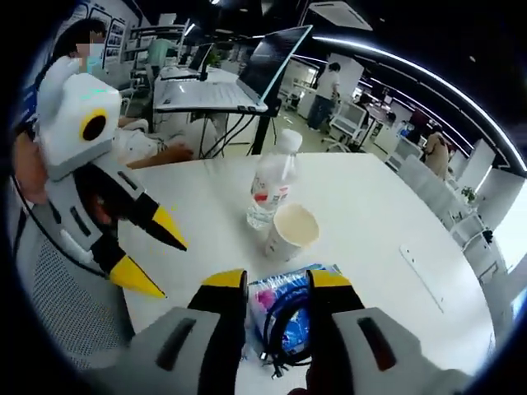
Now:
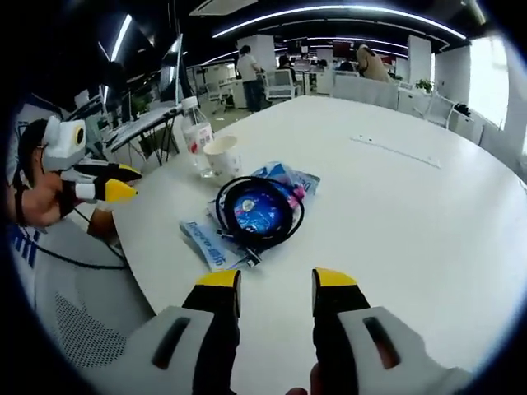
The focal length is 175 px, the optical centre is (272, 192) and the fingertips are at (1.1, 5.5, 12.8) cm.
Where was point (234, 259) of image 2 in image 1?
[255, 364]
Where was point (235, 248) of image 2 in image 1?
[261, 350]
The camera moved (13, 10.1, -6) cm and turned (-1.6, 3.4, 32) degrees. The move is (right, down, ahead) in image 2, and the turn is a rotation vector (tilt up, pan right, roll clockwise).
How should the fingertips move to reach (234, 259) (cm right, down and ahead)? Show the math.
Same point in image 1: (255, 364)
Lens distortion: too large to triangulate
Depth by eye ≈ 20.0 cm
Right of the camera ≈ -4.7 cm
Down from the camera ≈ 8.3 cm
Offset = (right, down, depth) - fingertips = (-4.7, 8.3, 20.0) - (1.1, 5.5, 12.8) = (-5.8, 2.8, 7.2) cm
Would closing now pinch that exact spot? no
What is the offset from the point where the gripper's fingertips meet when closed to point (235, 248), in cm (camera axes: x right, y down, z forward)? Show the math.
Same point in image 1: (261, 350)
Lens distortion: too large to triangulate
Depth by eye ≈ 21.4 cm
Right of the camera ≈ -4.7 cm
Down from the camera ≈ 7.2 cm
Offset = (right, down, depth) - fingertips = (-4.7, 7.2, 21.4) - (1.1, 5.5, 12.8) = (-5.8, 1.7, 8.6) cm
Would closing now pinch that exact spot? no
